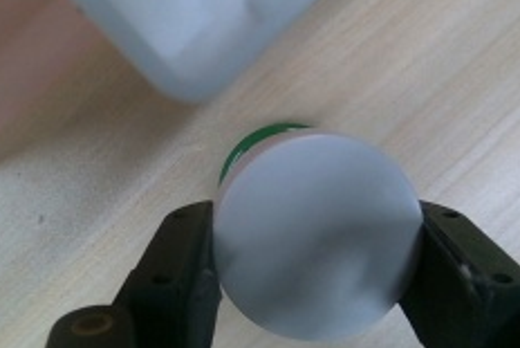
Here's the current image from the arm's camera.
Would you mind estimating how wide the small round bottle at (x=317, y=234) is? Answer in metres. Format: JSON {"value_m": 0.040}
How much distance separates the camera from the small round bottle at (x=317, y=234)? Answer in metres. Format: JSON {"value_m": 0.091}
